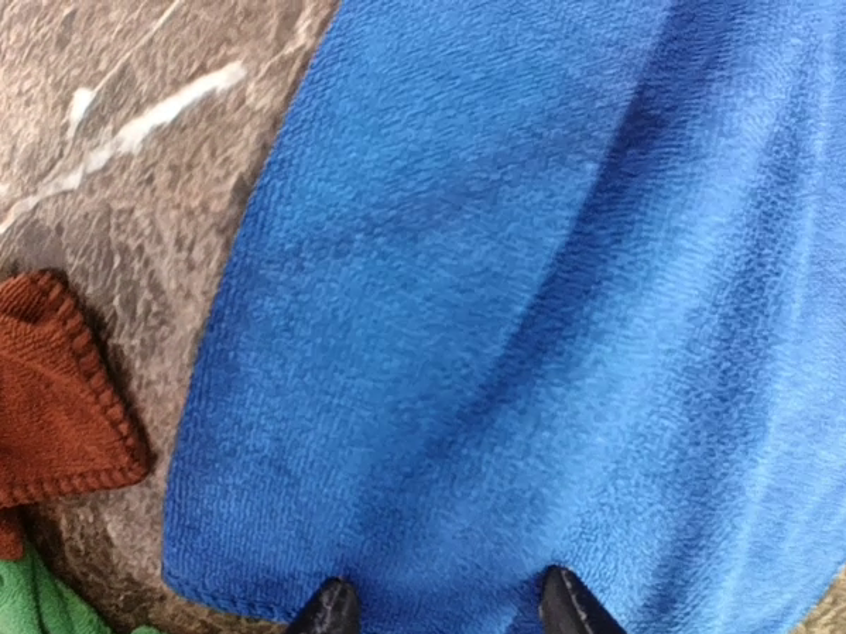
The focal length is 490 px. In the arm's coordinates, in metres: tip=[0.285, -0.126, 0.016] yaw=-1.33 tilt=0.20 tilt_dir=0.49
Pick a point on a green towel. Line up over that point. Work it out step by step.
Green towel: pixel (64, 631)
Going straight down, the gripper lands at: (451, 595)
Gap right in the image ~ -0.118 m
Gap up in the image ~ -0.034 m
Image right, in the arm's axes = (cos(yaw), sin(yaw)) = (cos(-1.33), sin(-1.33)) = (0.238, -0.971)
Image up, in the arm's axes = (-sin(yaw), cos(yaw)) = (0.971, 0.238)
Move = gap right * image right + gap up * image up = -0.118 * (0.238, -0.971) + (-0.034) * (0.971, 0.238) = (-0.061, 0.106) m
Goal = tip + move = (0.285, -0.126) + (-0.061, 0.106) = (0.224, -0.020) m
Distance to move = sqrt((-0.061)**2 + 0.106**2) = 0.122 m
Already lined up (within 0.02 m)? 0.122 >= 0.02, so no
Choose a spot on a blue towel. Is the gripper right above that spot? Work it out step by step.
Blue towel: pixel (559, 304)
Going straight down, the gripper lands at: (451, 595)
Gap right in the image ~ 0.019 m
Gap up in the image ~ 0.061 m
Image right, in the arm's axes = (cos(yaw), sin(yaw)) = (cos(-1.33), sin(-1.33)) = (0.238, -0.971)
Image up, in the arm's axes = (-sin(yaw), cos(yaw)) = (0.971, 0.238)
Move = gap right * image right + gap up * image up = 0.019 * (0.238, -0.971) + 0.061 * (0.971, 0.238) = (0.064, -0.004) m
Goal = tip + move = (0.285, -0.126) + (0.064, -0.004) = (0.349, -0.130) m
Distance to move = sqrt(0.064**2 + (-0.004)**2) = 0.064 m
Lined up (within 0.02 m)? 0.064 >= 0.02, so no
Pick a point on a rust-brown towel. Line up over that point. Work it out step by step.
Rust-brown towel: pixel (71, 441)
Going straight down, the gripper lands at: (451, 595)
Gap right in the image ~ -0.088 m
Gap up in the image ~ 0.033 m
Image right, in the arm's axes = (cos(yaw), sin(yaw)) = (cos(-1.33), sin(-1.33)) = (0.238, -0.971)
Image up, in the arm's axes = (-sin(yaw), cos(yaw)) = (0.971, 0.238)
Move = gap right * image right + gap up * image up = -0.088 * (0.238, -0.971) + 0.033 * (0.971, 0.238) = (0.011, 0.093) m
Goal = tip + move = (0.285, -0.126) + (0.011, 0.093) = (0.296, -0.033) m
Distance to move = sqrt(0.011**2 + 0.093**2) = 0.094 m
Already lined up (within 0.02 m)? 0.094 >= 0.02, so no
